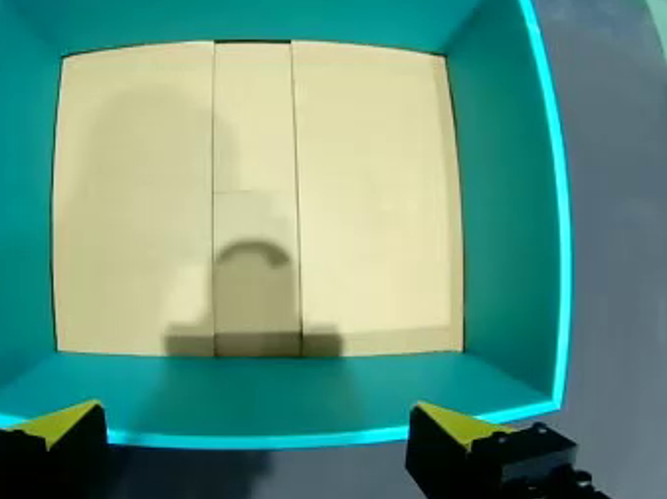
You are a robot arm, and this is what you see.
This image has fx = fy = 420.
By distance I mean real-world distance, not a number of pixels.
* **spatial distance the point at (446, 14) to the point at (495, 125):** 9.9 centimetres
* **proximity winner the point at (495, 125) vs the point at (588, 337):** the point at (495, 125)
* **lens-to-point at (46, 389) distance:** 21.7 centimetres
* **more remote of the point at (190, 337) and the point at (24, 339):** the point at (190, 337)
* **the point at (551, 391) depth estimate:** 22.7 centimetres
